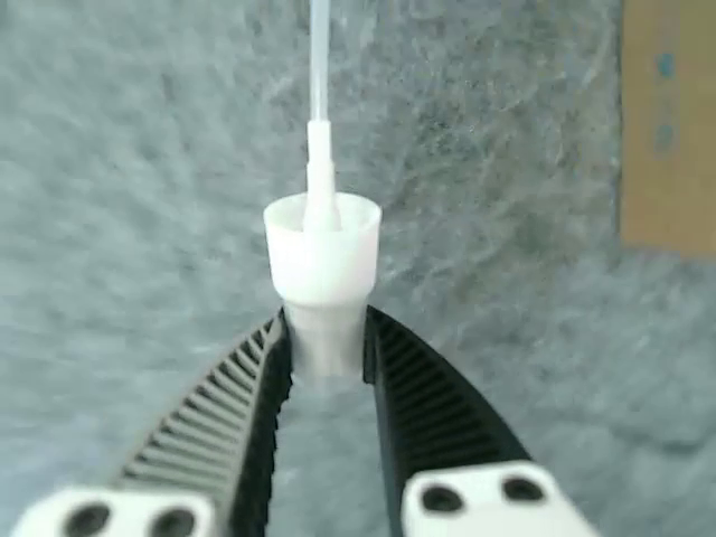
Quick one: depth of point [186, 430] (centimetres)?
9.0 centimetres.
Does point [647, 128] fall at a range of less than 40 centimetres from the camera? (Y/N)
Y
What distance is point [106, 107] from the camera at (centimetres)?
Depth: 18.1 centimetres.
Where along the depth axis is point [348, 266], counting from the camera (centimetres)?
Point [348, 266] sits about 11.8 centimetres away.
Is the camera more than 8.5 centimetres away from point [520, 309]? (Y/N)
Y
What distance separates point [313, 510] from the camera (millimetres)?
201 millimetres, roughly.
